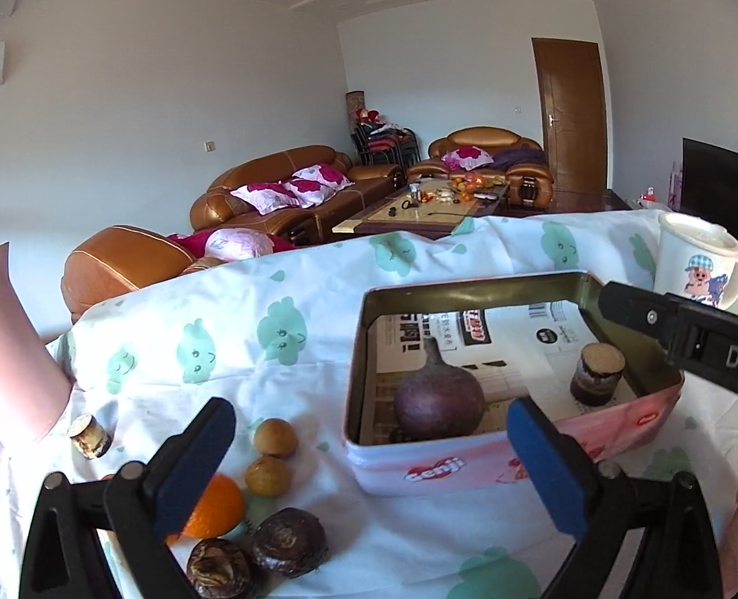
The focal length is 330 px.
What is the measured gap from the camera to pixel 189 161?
223.4cm

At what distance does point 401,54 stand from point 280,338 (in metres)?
4.64

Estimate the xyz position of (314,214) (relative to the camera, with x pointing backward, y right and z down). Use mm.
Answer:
(-2314, -398, -623)

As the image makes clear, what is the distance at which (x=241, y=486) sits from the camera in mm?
166

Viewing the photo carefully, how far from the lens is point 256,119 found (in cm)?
275.8

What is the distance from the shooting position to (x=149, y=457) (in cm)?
18.4

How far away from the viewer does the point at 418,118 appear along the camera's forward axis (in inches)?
152.67

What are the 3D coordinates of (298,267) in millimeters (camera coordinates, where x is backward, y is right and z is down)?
(-297, -65, -29)

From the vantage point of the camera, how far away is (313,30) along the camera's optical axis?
3.14 meters

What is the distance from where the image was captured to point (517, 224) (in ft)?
1.01

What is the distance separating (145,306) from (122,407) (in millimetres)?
113

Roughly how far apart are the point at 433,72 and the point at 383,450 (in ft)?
15.05

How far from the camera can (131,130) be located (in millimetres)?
1697

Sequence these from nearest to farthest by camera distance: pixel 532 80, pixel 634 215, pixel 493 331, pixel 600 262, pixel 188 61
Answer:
pixel 493 331 → pixel 600 262 → pixel 634 215 → pixel 188 61 → pixel 532 80

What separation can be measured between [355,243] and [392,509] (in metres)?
0.23

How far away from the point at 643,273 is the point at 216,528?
427mm

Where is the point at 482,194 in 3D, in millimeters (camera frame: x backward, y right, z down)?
(-1890, 711, -660)

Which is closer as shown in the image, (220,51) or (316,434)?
(316,434)

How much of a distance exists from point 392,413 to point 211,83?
3.17m

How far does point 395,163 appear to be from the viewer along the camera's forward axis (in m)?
3.78

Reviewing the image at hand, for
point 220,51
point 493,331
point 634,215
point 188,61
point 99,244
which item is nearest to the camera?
point 493,331

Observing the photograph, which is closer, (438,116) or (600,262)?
(600,262)

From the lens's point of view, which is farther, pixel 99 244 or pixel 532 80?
pixel 532 80
